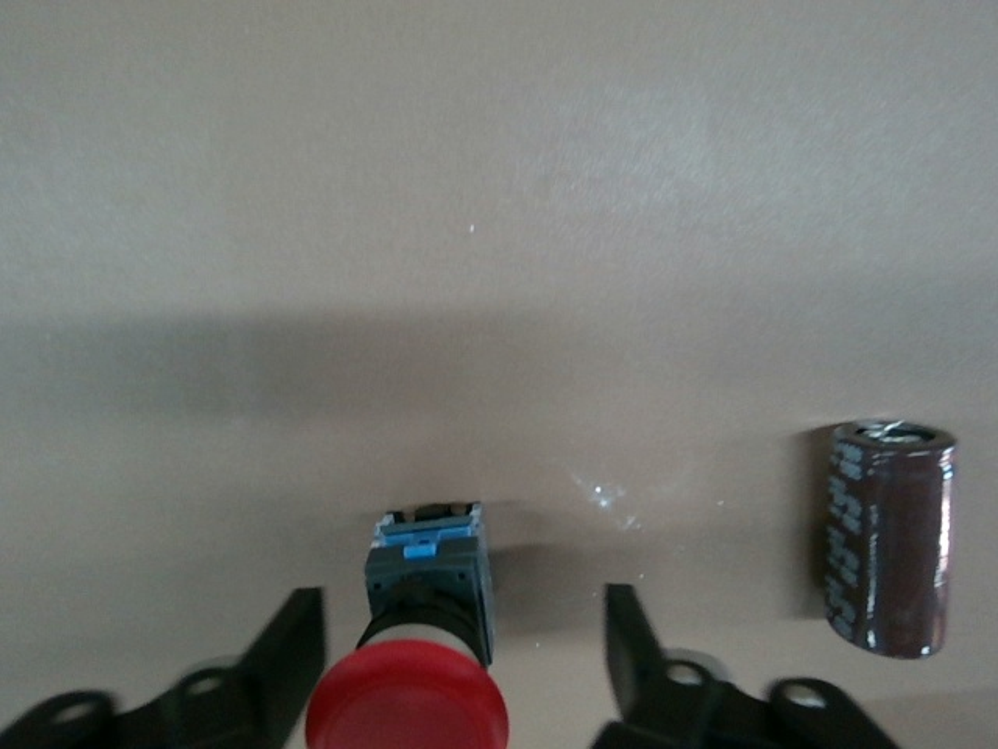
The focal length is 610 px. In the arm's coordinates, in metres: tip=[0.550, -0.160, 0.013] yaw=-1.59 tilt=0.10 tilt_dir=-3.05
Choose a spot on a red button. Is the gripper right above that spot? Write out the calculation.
Red button: at (399, 693)
Where the gripper would land: (469, 571)
Offset right in the picture ~ -0.009 m
Offset up in the picture ~ 0.018 m (measured parallel to the ground, though from here the point appears below the landing spot)
Picture right, in the arm's axes = (cos(yaw), sin(yaw)) = (cos(-1.59), sin(-1.59)) = (-0.019, -1.000)
Picture up, in the arm's axes = (-sin(yaw), cos(yaw)) = (1.000, -0.019)
Move = offset right * picture right + offset up * picture up = -0.009 * (-0.019, -1.000) + 0.018 * (1.000, -0.019) = (0.018, 0.009) m
Goal = tip + move = (0.550, -0.160) + (0.018, 0.009) = (0.568, -0.151) m
Distance to move = sqrt(0.018**2 + 0.009**2) = 0.02012 m
Lined up (within 0.02 m)? 0.02012 >= 0.02, so no
